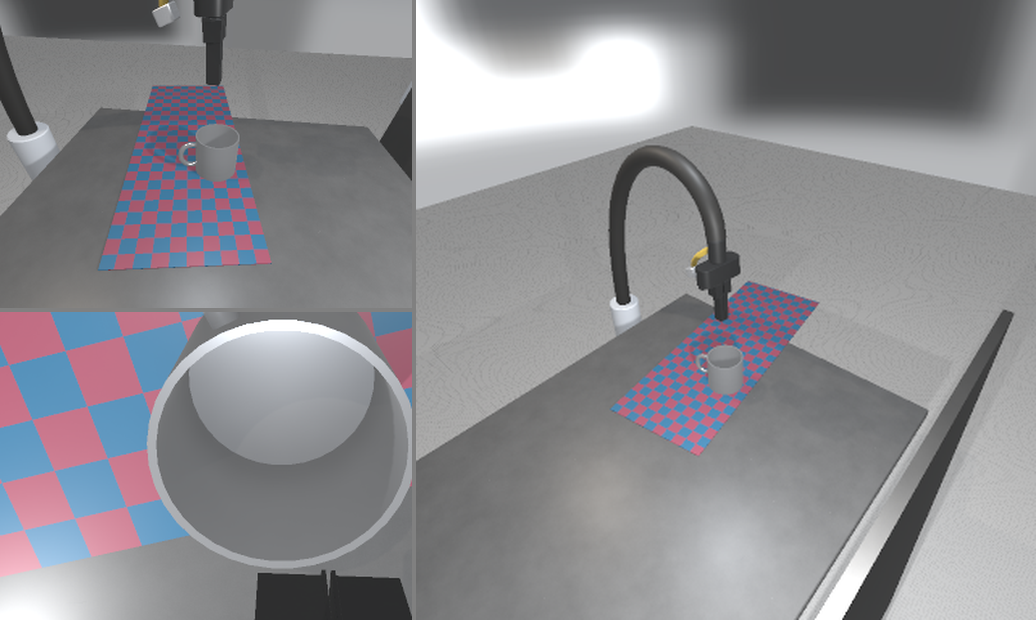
1. How far do you reckon the mug seen at (277, 419) is from pixel (141, 573), in cm?
They're about 11.2 cm apart.
2. how far between pixel (65, 521) and pixel (14, 428)
In cm, please.
~5.2 cm
3. How far is pixel (60, 533) located from pixel (41, 601), in cm?
Just about 4.5 cm.
4. is the camera less than 60 cm away from the mug seen at (277, 419)
yes
5. Depth of pixel (41, 601) from the viewer, in cm?
35.4 cm.
6. Tell me if pixel (65, 521) is nearer to the camera than 20 cm.
no
7. Estimate how far from the lens pixel (60, 533) is. In cm, please.
Roughly 33.3 cm from the viewpoint.
